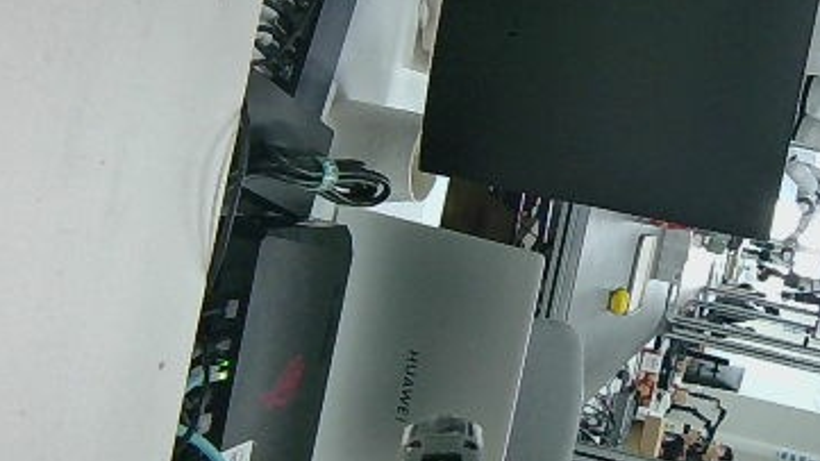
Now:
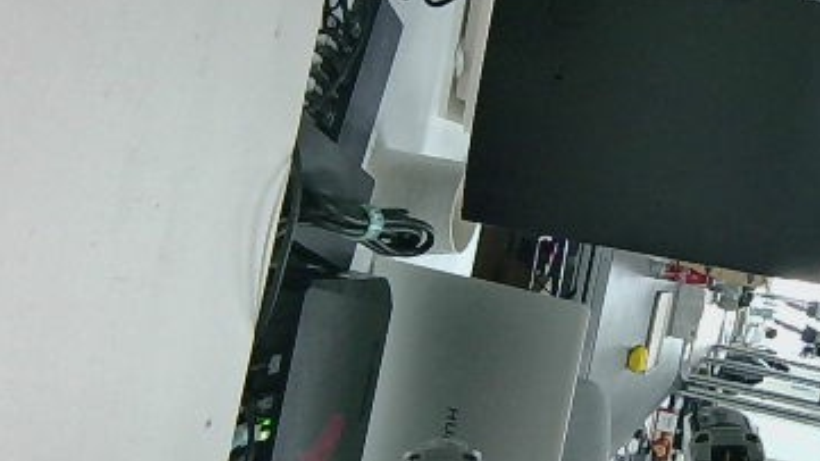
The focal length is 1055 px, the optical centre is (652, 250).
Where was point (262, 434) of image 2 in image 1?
[219, 375]
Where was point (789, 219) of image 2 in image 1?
[729, 177]
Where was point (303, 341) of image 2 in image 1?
[260, 287]
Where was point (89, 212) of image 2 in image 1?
[35, 170]
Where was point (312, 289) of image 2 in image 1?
[268, 237]
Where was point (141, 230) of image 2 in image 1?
[88, 186]
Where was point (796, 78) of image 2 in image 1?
[738, 40]
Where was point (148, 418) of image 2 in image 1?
[101, 361]
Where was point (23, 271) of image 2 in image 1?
out of view
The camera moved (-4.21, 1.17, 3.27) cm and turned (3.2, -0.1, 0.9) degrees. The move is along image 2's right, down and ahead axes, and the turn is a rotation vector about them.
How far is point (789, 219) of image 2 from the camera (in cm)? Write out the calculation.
Same point in image 1: (729, 177)
Lens distortion: small
With the camera's turn undone = (729, 177) rotated by (-3.2, 0.1, -0.9) degrees = (730, 235)
Shift in x = 730 − 789 = -59 px
Pixels from centre = 730 − 652 = 78 px
Depth = (focal length × move right − pixels from centre × move ahead) / shift = (1055 × (-4.21) − 78 × 3.27) / (-59) = (-4441.55 − 255.06) / (-59) = -4696.61 / (-59) = 79.6 cm
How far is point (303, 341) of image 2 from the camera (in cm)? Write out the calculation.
Same point in image 1: (260, 287)
Lens distortion: small
With the camera's turn undone = (260, 287) rotated by (-3.2, 0.1, -0.9) degrees = (262, 352)
Shift in x = 262 − 303 = -41 px
Pixels from centre = 262 − 652 = -390 px
Depth = (focal length × move right − pixels from centre × move ahead) / shift = (1055 × (-4.21) − (-390) × 3.27) / (-41) = (-4441.55 − (-1275.3)) / (-41) = -3166.25 / (-41) = 77.2 cm
